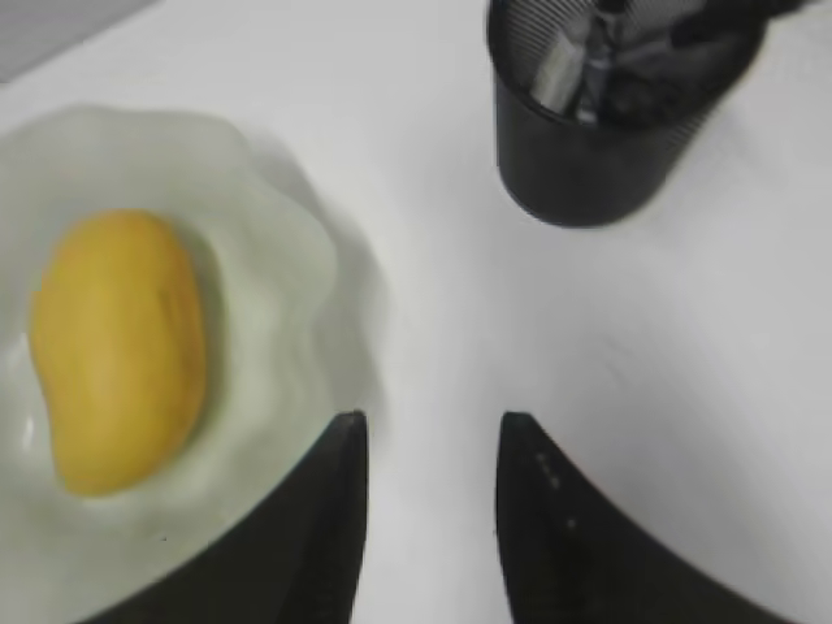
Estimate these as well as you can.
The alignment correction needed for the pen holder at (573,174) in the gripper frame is 50 millimetres right and 32 millimetres up.
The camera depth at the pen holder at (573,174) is 213 millimetres.
